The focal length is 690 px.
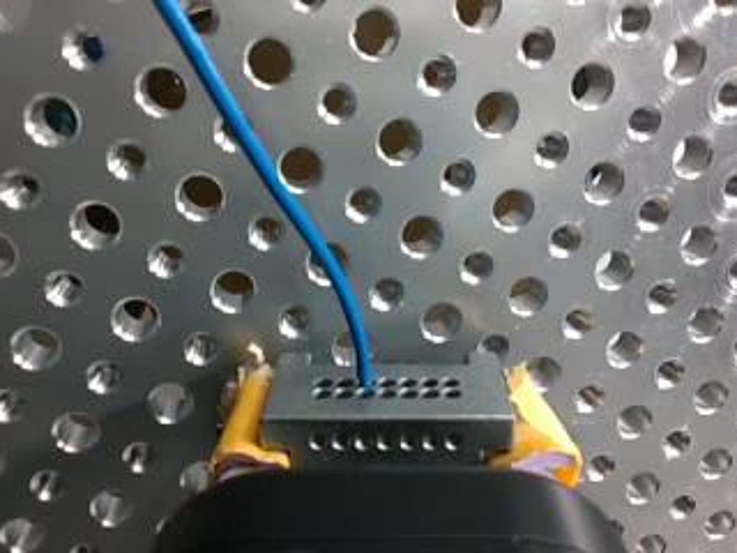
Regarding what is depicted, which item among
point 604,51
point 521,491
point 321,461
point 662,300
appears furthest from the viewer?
point 662,300

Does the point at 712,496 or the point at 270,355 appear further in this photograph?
the point at 712,496

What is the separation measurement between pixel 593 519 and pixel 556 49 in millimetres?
92

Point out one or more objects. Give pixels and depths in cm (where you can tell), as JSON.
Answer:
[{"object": "perforated tabletop", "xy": [632, 231], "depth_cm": 15.1}, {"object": "blue cable", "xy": [266, 173]}, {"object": "dark connector", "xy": [388, 404], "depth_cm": 11.5}]

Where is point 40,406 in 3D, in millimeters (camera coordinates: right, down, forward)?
(-67, 27, 142)

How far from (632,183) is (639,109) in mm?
15

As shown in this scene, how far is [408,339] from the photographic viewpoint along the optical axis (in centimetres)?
15.1

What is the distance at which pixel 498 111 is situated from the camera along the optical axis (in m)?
0.142

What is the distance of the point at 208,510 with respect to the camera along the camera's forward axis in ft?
0.260

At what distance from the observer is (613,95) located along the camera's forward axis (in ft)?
0.463

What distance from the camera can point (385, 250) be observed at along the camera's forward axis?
0.472 feet

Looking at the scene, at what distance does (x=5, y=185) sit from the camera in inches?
5.05

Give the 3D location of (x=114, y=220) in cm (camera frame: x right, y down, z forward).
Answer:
(-5.0, -1.1, 13.7)

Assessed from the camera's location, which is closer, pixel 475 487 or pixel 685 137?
pixel 475 487

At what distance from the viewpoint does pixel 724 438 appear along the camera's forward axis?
0.174 m

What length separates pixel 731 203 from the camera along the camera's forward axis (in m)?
0.153

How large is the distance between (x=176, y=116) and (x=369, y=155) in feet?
0.121

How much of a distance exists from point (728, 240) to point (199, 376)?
12.1 cm
